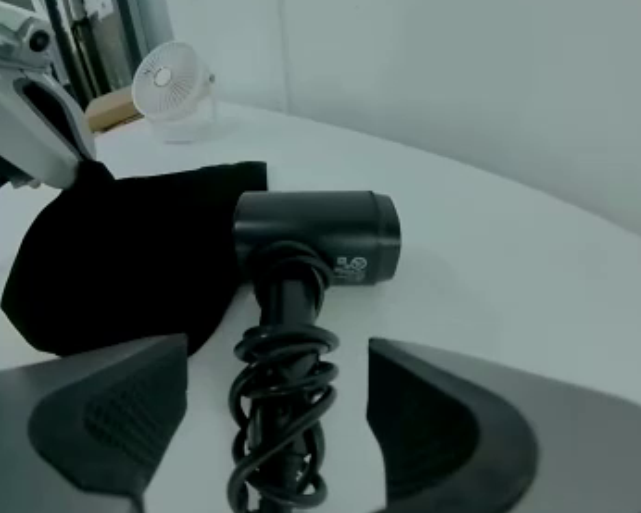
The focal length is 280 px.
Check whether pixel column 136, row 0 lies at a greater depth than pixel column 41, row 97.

Yes.

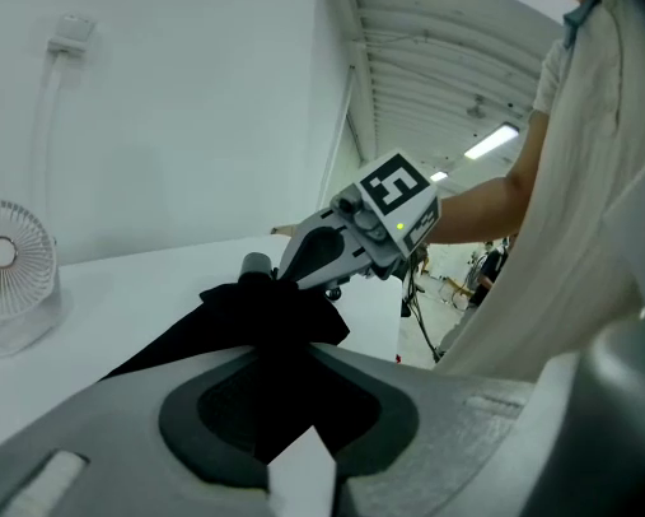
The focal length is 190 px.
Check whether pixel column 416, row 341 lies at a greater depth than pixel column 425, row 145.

No.

